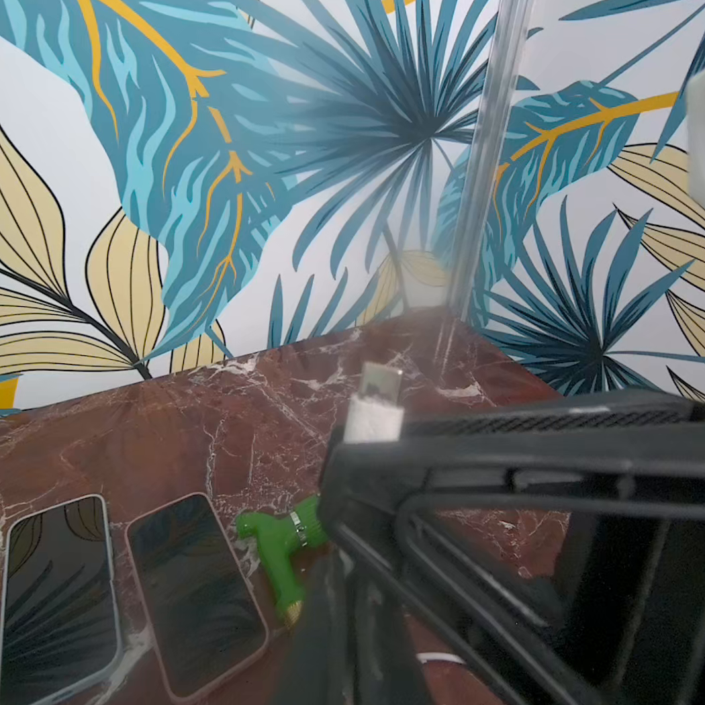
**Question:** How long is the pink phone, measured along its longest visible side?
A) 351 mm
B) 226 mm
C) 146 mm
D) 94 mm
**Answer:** C

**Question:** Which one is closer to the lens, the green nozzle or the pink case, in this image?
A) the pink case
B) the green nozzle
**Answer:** A

